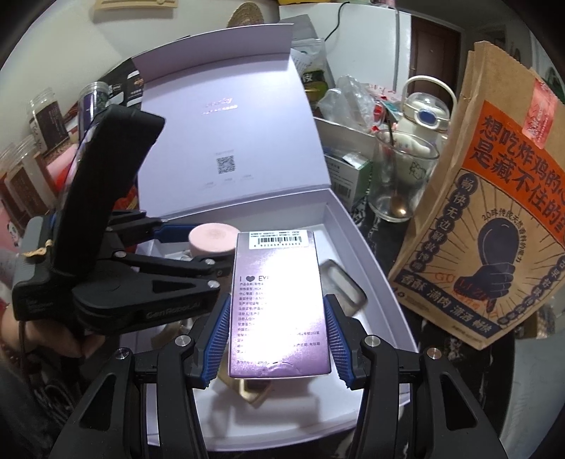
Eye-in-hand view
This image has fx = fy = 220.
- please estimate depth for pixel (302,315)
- 10.6 cm
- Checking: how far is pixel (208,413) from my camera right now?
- 13.7 cm
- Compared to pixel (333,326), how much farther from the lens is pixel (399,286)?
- 8.9 cm
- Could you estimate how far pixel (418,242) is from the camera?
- 14.3 cm
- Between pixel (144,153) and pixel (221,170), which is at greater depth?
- Pixel (221,170)
